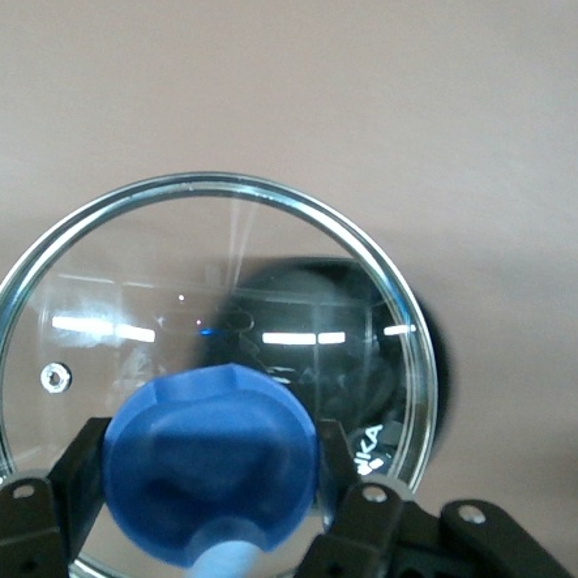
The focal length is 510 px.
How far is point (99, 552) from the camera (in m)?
0.20
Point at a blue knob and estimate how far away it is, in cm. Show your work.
Location: (210, 450)
Endpoints: (103, 484), (316, 444)
Apparent span = sqrt((316 - 103)^2 + (484 - 444)^2) = 217 px
Real span ≈ 5.8 cm
Depth = focal length * real span / apparent span = 510 * 5.8 / 217 = 13.6 cm
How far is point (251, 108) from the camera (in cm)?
38.7
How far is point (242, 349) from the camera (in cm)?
26.1
